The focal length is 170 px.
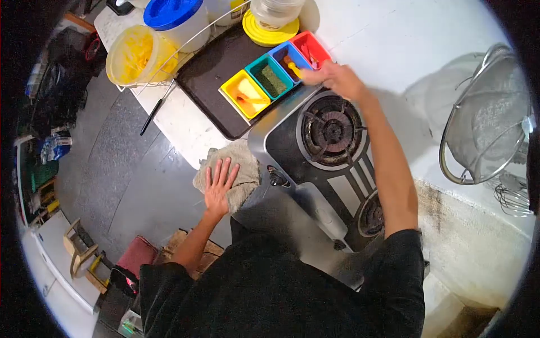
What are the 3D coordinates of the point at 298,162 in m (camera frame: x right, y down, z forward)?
(0.058, -0.027, 0.469)

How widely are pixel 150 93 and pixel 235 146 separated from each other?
1.213 feet

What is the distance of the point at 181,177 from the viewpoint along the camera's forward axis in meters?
1.22

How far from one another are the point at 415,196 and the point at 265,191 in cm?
42.4

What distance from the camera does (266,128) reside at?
1.535 feet

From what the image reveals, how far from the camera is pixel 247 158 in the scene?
50.5 centimetres

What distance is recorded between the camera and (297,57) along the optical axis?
450 mm

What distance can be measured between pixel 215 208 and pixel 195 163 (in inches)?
6.76

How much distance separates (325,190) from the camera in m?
0.51

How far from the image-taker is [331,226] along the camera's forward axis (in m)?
0.57

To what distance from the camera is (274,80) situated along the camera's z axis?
490 mm

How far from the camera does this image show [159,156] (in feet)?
3.73

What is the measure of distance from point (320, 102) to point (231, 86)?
25.4 cm

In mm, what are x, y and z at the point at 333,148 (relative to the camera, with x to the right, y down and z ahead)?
(158, -69, 471)

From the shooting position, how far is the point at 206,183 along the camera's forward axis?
49.3 centimetres

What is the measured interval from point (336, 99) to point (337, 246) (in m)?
0.55

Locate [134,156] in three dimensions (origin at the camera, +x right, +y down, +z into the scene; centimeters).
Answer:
(-123.2, -13.4, 110.7)
